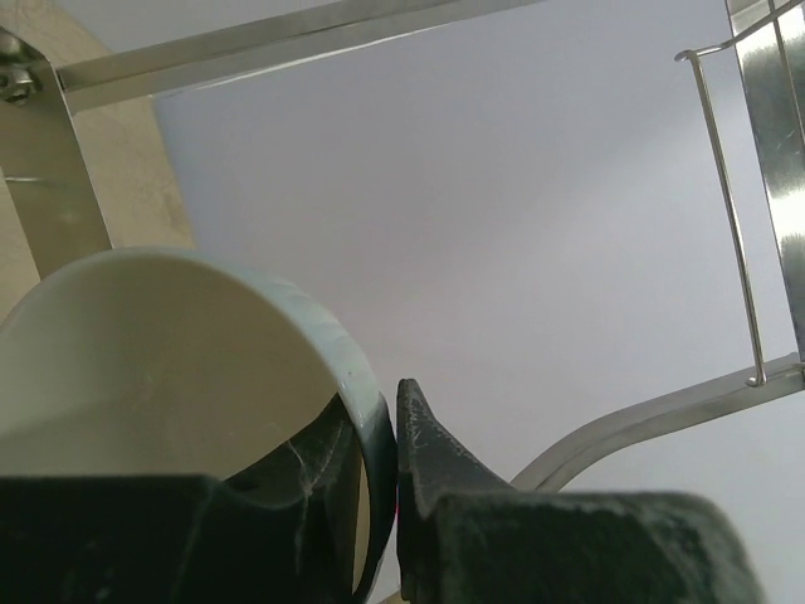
Measured along the approach axis, the fingertips are short of the dish rack located at (43, 164) by 8cm.
The horizontal offset in the image from the tool tip to the dish rack located at (43, 164) is 13cm left.
